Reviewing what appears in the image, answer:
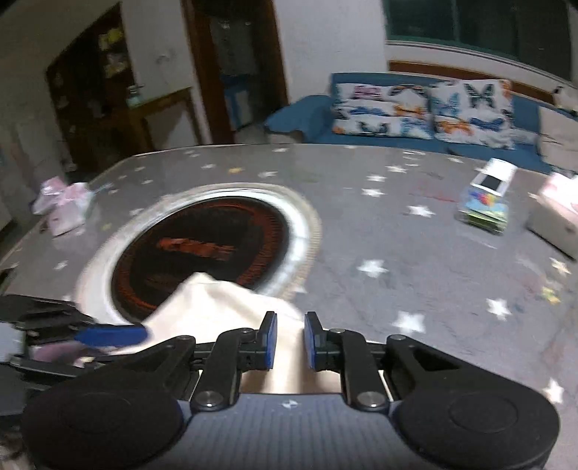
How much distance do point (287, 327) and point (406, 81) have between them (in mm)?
1888

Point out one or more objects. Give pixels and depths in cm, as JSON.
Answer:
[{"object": "blue sofa", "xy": [312, 116], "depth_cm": 139.1}]

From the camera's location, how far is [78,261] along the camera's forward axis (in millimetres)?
324

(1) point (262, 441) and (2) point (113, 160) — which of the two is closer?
(1) point (262, 441)

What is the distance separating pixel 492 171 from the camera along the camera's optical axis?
346mm

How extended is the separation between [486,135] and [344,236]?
1.692 m

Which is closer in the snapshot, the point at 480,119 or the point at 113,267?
the point at 113,267

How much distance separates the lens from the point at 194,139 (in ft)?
8.234

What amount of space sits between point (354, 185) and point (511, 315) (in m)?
0.261

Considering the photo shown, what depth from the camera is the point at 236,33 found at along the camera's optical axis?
126.22 inches

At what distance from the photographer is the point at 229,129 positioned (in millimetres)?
2630

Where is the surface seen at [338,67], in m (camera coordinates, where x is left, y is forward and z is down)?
(-0.359, 1.735, -1.235)

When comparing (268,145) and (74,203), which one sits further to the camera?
(268,145)

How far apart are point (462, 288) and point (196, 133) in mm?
2702

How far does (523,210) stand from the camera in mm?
278

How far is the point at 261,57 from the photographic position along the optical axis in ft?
10.999

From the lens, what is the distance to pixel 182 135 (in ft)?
8.226

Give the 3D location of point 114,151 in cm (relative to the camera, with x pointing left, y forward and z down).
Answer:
(206.9, 269.8, -102.9)
